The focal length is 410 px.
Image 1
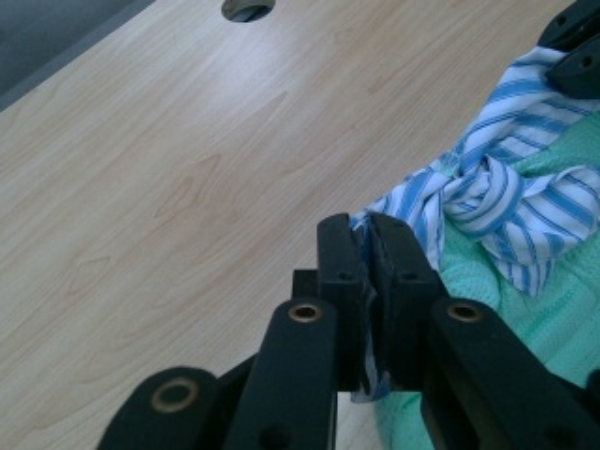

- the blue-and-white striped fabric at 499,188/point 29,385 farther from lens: Point 29,385
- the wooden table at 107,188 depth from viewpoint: 11.4 inches
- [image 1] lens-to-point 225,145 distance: 11.5 inches
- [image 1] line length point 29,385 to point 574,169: 11.0 inches
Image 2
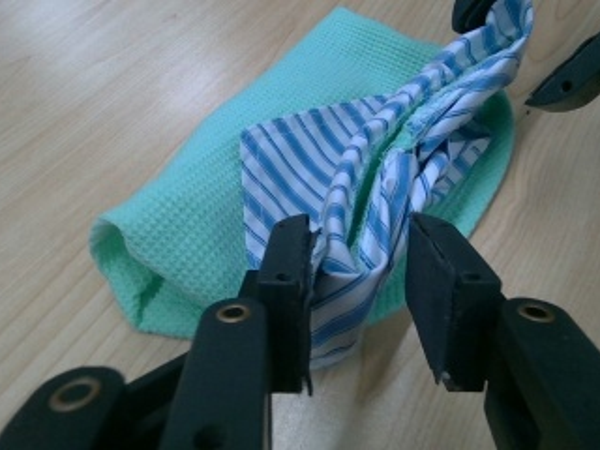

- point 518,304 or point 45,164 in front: Point 518,304
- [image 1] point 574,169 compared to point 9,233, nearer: Point 574,169
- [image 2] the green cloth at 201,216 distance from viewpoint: 5.5 inches
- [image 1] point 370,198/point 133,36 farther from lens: Point 133,36
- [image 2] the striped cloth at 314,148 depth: 6.3 inches
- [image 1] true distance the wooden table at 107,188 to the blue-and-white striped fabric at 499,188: 10.4 inches
